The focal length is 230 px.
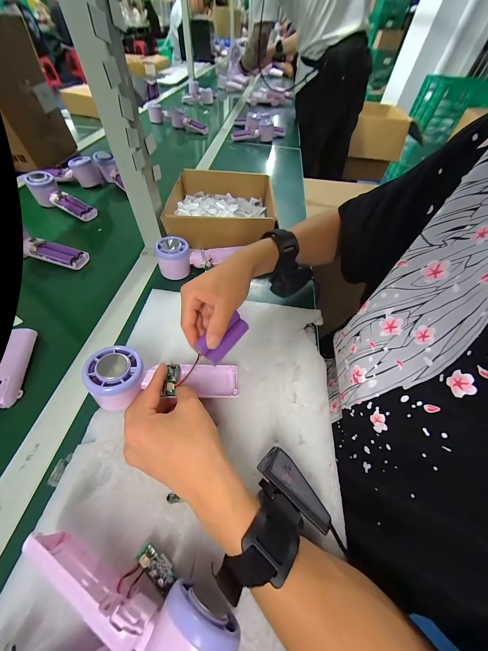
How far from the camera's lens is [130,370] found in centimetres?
24.2

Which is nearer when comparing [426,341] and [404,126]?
[426,341]

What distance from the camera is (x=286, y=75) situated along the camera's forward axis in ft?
5.476

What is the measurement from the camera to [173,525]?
0.209 metres

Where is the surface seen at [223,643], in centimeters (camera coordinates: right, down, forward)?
(-1.3, 19.7, 13.9)

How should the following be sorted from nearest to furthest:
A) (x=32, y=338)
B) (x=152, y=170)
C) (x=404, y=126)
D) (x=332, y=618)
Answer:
(x=332, y=618) → (x=32, y=338) → (x=152, y=170) → (x=404, y=126)

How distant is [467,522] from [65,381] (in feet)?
1.331

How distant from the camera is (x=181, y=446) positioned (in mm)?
184

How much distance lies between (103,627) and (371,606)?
0.585ft

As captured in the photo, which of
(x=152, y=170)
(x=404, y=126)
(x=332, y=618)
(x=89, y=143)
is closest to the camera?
(x=332, y=618)

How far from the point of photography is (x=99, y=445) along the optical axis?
245 mm

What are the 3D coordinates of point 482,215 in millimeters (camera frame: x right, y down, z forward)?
(170, -78, 160)

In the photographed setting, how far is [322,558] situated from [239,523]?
7.5 centimetres

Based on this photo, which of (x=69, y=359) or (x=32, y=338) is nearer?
(x=32, y=338)

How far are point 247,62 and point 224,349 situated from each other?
142.2 cm

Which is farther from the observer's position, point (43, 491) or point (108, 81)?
point (108, 81)

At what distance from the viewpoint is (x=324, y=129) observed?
112.0cm

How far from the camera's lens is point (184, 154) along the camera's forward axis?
1.023 metres

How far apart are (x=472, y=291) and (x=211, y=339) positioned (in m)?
0.216

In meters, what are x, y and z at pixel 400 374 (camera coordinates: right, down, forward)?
(0.133, 0.042, 0.191)

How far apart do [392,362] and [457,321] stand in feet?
0.185

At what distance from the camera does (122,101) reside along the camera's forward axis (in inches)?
11.22

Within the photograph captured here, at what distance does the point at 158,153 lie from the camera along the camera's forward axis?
40.06 inches
